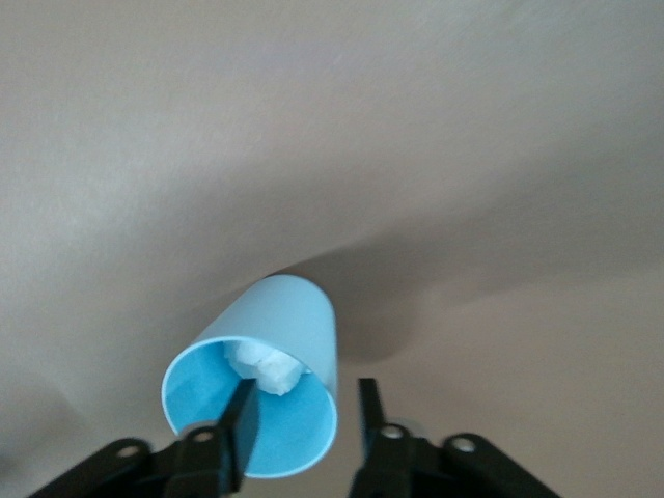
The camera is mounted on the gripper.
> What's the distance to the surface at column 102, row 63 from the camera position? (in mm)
195
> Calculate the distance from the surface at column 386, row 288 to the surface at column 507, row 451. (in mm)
142
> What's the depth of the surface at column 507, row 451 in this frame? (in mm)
259
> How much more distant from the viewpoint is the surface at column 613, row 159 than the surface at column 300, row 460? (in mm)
26
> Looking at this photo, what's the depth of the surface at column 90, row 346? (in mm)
260
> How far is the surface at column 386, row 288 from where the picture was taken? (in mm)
226
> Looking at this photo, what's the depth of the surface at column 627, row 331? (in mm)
223
